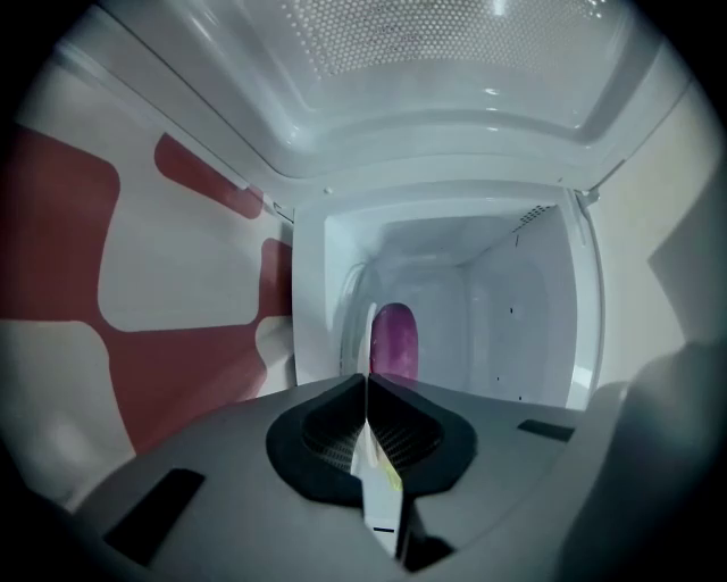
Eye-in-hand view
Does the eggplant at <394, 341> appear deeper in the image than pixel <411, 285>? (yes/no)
no
